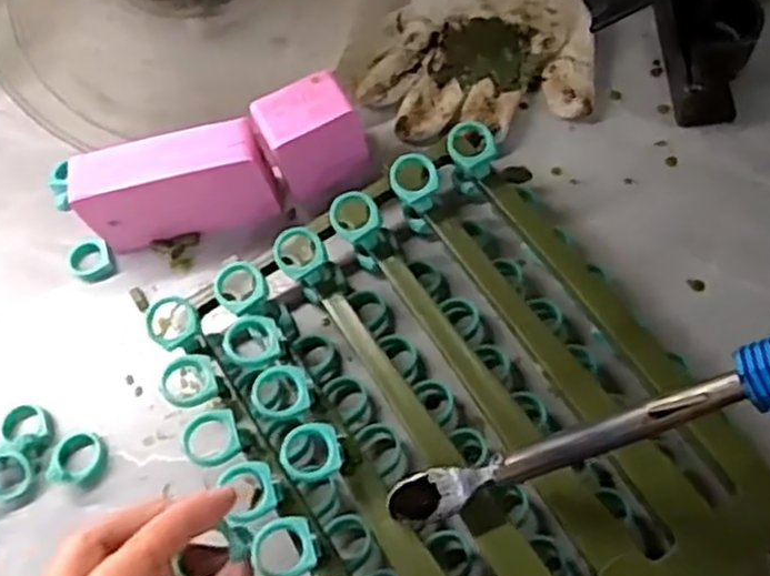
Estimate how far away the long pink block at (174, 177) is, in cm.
49.6
